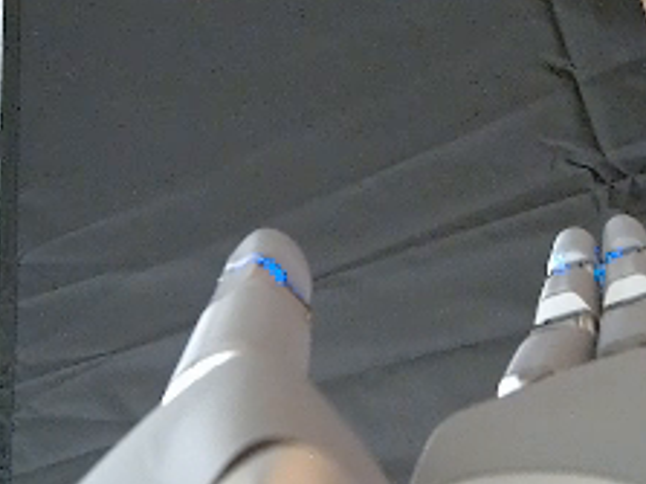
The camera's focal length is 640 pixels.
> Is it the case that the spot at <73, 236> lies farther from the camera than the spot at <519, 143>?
Yep
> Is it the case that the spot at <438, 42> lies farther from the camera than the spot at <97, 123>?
Nope
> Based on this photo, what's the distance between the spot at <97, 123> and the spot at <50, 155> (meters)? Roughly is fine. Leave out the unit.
0.08
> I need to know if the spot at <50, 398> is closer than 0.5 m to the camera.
Nope
